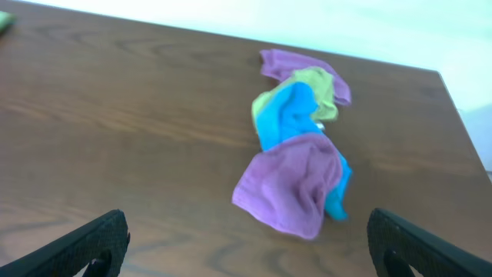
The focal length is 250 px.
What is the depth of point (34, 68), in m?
0.551
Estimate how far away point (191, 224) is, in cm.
41.4
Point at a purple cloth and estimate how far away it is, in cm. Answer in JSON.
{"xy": [290, 177], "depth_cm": 42.4}
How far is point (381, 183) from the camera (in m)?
0.495
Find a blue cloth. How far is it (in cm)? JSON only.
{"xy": [284, 121], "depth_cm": 49.2}
